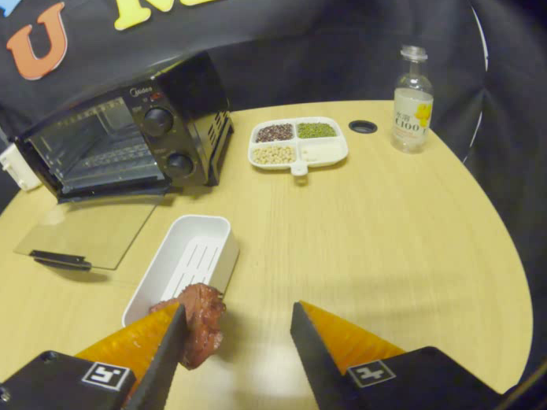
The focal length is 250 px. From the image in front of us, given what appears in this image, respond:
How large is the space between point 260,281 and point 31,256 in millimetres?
337

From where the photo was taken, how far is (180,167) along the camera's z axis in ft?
1.025

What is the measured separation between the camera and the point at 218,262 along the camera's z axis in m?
0.221

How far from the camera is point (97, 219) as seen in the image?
356 millimetres

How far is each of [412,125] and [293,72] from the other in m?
0.389

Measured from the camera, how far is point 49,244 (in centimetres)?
32.0

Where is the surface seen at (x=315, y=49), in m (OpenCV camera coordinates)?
(0.125, -0.460, 0.530)

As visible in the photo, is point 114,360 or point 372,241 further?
point 372,241

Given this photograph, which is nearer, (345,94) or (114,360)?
(114,360)

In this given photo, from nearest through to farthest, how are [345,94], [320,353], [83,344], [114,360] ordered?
[114,360]
[320,353]
[83,344]
[345,94]

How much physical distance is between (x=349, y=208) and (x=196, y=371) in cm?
26.7

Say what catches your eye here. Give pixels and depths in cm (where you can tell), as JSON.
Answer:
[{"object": "white divided dish", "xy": [297, 142], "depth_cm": 40.8}, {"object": "clear bottle", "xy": [412, 101]}, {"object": "white tray", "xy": [194, 256], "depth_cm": 27.3}, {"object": "white block", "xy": [19, 167]}, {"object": "round wooden table", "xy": [382, 260], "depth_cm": 24.3}, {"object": "black toaster oven", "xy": [138, 134]}]

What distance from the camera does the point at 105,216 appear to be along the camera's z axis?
1.180 ft

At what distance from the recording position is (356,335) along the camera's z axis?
0.102 m

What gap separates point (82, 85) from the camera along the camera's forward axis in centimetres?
53.6

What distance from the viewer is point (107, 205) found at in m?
0.387

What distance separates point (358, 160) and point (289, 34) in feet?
1.440

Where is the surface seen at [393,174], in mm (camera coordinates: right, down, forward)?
(182, -52, 347)
